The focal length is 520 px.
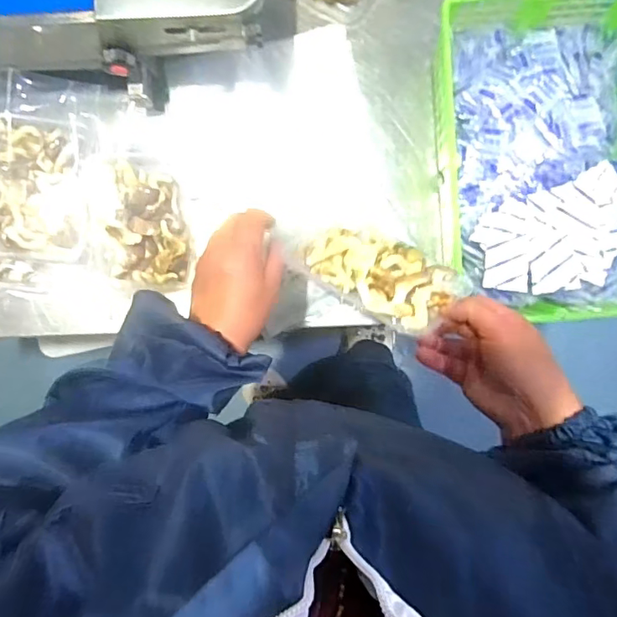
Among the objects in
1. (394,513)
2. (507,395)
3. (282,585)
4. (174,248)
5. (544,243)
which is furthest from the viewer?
(174,248)

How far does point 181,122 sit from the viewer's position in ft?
2.17

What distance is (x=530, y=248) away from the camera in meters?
0.57

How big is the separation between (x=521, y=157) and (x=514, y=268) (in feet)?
0.46

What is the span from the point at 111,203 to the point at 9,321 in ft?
0.68

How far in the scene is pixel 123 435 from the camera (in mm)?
370

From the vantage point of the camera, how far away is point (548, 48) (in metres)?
0.60

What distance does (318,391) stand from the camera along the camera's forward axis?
1393 millimetres

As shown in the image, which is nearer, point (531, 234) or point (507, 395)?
point (507, 395)

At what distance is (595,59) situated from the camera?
0.60 metres

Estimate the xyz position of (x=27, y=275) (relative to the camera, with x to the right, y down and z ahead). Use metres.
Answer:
(-0.353, -0.041, 0.642)

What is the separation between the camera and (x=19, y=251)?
0.60m

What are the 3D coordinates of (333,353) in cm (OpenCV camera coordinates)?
(6.2, 11.7, 136.3)

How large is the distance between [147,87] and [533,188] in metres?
0.45

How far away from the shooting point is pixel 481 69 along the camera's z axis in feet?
1.97

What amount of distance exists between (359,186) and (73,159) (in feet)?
1.11

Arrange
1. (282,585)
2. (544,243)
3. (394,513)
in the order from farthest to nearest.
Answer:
(544,243) > (394,513) > (282,585)

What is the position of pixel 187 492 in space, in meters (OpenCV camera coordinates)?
(-0.054, 0.082, 0.230)

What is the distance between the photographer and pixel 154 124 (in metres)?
0.66

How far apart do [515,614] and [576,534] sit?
0.283ft

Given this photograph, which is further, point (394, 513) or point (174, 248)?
point (174, 248)

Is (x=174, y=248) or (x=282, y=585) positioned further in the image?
(x=174, y=248)

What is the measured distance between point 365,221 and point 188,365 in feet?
1.12
